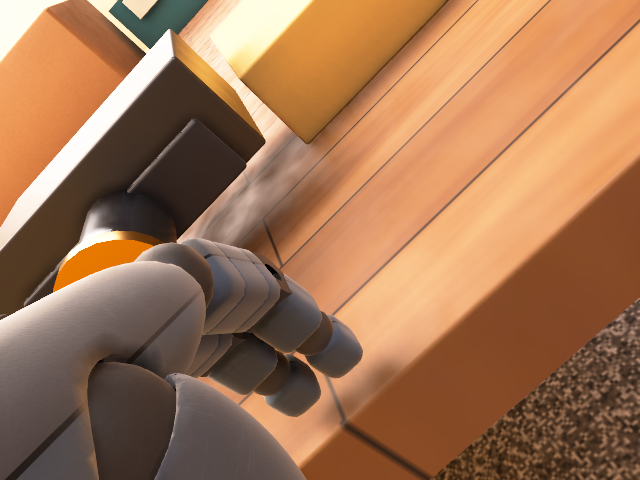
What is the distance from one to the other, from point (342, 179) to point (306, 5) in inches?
4.16

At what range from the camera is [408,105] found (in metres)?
0.288

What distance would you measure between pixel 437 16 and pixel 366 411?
24.7cm

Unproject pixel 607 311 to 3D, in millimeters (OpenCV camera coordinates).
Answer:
(99, 25, 190)

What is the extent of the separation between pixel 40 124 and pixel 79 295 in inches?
43.35

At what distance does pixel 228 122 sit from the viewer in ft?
0.886

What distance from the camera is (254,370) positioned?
0.536 ft

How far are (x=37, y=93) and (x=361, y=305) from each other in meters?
1.011

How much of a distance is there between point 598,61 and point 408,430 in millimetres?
150

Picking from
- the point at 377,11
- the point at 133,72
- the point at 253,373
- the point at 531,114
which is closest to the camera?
the point at 253,373

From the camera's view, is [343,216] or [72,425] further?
[343,216]

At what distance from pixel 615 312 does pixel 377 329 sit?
8.2 cm

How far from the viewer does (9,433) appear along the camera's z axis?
0.054 metres

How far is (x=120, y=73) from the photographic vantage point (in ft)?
3.418

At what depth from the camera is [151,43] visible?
4.551ft

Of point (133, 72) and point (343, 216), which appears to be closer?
point (343, 216)

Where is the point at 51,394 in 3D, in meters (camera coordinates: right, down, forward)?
(-0.029, 0.017, 0.061)

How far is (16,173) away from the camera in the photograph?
3.510ft

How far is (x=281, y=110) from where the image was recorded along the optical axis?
0.335m

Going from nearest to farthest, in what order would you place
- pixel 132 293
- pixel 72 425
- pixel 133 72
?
pixel 72 425, pixel 132 293, pixel 133 72

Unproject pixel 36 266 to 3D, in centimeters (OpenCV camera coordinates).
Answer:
(-14.1, 1.3, 27.7)

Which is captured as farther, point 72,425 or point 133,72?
point 133,72

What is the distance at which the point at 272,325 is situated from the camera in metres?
0.157
